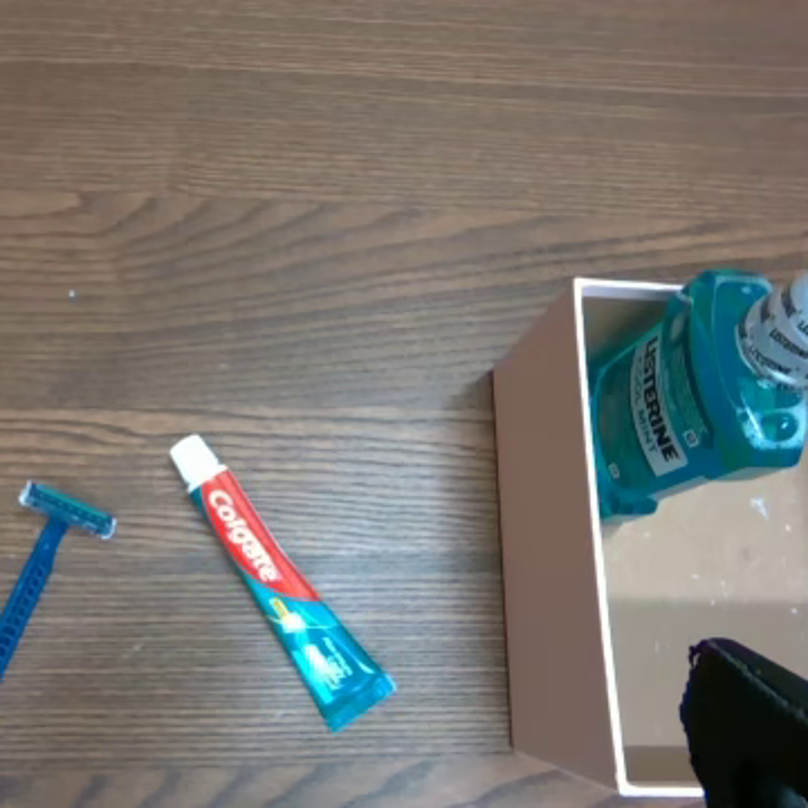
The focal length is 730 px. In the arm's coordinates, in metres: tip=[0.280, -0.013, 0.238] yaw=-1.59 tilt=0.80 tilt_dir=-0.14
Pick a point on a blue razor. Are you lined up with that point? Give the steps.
Blue razor: at (70, 515)
Where the gripper would land if it went straight down: (264, 660)
Gap right in the image ≈ -0.087 m
Gap up in the image ≈ 0.059 m
Image right, in the arm's axes = (cos(yaw), sin(yaw)) = (cos(-1.59), sin(-1.59)) = (-0.019, -1.000)
Image up, in the arm's axes = (-sin(yaw), cos(yaw)) = (1.000, -0.019)
Move = gap right × image right + gap up × image up = -0.087 × (-0.019, -1.000) + 0.059 × (1.000, -0.019) = (0.061, 0.086) m
Goal = tip + move = (0.280, -0.013) + (0.061, 0.086) = (0.341, 0.073) m
Distance to move = √(0.061² + 0.086²) = 0.105 m
Lined up (within 0.02 m)? 0.105 ≥ 0.02, so no
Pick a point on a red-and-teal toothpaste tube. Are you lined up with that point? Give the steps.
Red-and-teal toothpaste tube: at (349, 683)
Where the gripper would land if it went straight down: (264, 660)
Gap right in the image ≈ 0.037 m
Gap up in the image ≈ -0.009 m
Image right, in the arm's axes = (cos(yaw), sin(yaw)) = (cos(-1.59), sin(-1.59)) = (-0.019, -1.000)
Image up, in the arm's axes = (-sin(yaw), cos(yaw)) = (1.000, -0.019)
Move = gap right × image right + gap up × image up = 0.037 × (-0.019, -1.000) + (-0.009) × (1.000, -0.019) = (-0.010, -0.037) m
Goal = tip + move = (0.280, -0.013) + (-0.010, -0.037) = (0.270, -0.050) m
Distance to move = √((-0.010)² + (-0.037)²) = 0.038 m
Lined up (within 0.02 m)? 0.038 ≥ 0.02, so no
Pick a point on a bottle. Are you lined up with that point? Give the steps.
Bottle: at (699, 391)
Where the gripper would land if it went straight down: (264, 660)
Gap right in the image ≈ 0.144 m
Gap up in the image ≈ 0.090 m
Image right, in the arm's axes = (cos(yaw), sin(yaw)) = (cos(-1.59), sin(-1.59)) = (-0.019, -1.000)
Image up, in the arm's axes = (-sin(yaw), cos(yaw)) = (1.000, -0.019)
Move = gap right × image right + gap up × image up = 0.144 × (-0.019, -1.000) + 0.090 × (1.000, -0.019) = (0.087, -0.146) m
Goal = tip + move = (0.280, -0.013) + (0.087, -0.146) = (0.367, -0.159) m
Distance to move = √(0.087² + (-0.146)²) = 0.170 m
Lined up (within 0.02 m)? 0.170 ≥ 0.02, so no
